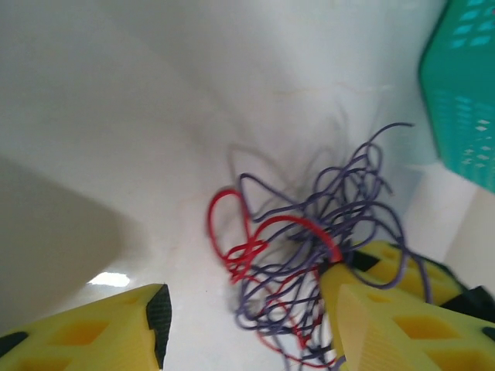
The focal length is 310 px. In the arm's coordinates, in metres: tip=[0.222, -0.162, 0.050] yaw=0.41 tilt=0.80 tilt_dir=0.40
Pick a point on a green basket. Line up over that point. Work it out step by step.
Green basket: at (458, 65)
Where the gripper would land: (186, 249)
Gap right in the picture ≈ 0.196 m
Gap up in the picture ≈ 0.053 m
Picture right, in the arm's axes = (cos(yaw), sin(yaw)) = (cos(0.41), sin(0.41)) = (0.917, 0.399)
Picture up, in the arm's axes = (-sin(yaw), cos(yaw)) = (-0.399, 0.917)
Move = gap right × picture right + gap up × picture up = 0.196 × (0.917, 0.399) + 0.053 × (-0.399, 0.917) = (0.159, 0.127) m
New position = tip + move = (0.222, -0.162) + (0.159, 0.127) = (0.381, -0.035) m
Distance to move = √(0.159² + 0.127²) = 0.203 m
Already lined up (within 0.02 m)? 0.203 ≥ 0.02, so no
